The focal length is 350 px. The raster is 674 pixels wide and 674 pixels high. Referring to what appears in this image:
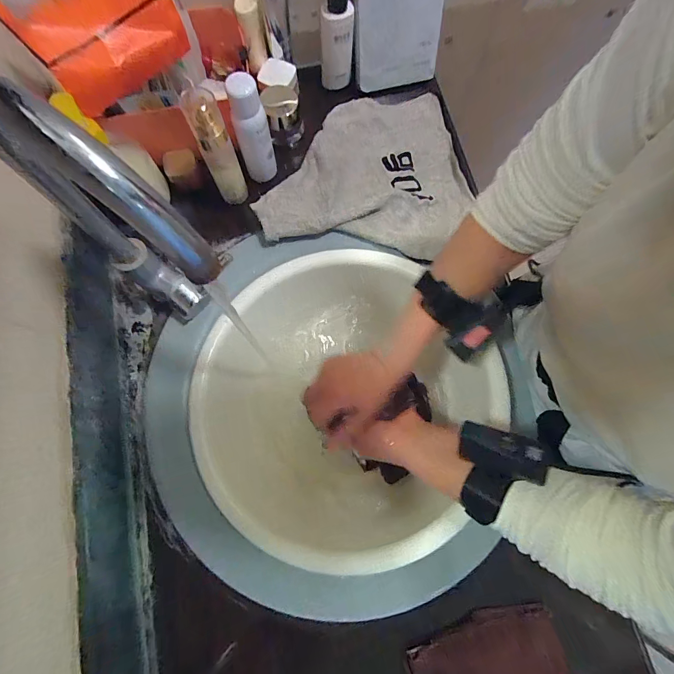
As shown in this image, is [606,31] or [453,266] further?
[606,31]

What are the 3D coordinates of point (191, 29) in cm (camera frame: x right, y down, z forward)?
(-18.1, -38.3, 43.5)

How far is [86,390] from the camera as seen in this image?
15.24 inches

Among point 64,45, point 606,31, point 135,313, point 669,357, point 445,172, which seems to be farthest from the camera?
point 606,31

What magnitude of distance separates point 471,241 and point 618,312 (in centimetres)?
17.1

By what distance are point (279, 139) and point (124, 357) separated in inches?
15.84

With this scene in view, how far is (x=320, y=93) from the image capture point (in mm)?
562

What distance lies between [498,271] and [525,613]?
38.9 cm

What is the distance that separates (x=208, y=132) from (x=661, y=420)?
0.49 meters

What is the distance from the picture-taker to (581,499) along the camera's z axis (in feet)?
0.90

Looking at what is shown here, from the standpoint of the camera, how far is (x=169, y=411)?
1.444 feet

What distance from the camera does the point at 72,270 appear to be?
0.41 m

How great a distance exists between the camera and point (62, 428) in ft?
1.18

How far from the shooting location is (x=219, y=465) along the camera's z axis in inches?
16.60

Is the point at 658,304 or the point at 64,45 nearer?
the point at 658,304

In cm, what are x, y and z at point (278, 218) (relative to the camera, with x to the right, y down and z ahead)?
(-7.9, -16.0, 47.1)

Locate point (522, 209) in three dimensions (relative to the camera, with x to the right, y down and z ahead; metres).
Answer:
(0.157, -0.107, 0.296)

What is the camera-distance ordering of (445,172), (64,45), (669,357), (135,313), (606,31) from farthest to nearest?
(606,31) → (445,172) → (135,313) → (64,45) → (669,357)

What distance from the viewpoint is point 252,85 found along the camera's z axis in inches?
16.05

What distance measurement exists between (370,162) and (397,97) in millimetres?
140

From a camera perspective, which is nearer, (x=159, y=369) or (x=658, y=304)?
(x=658, y=304)

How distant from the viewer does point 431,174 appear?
536 mm

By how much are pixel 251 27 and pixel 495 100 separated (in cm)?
49.0
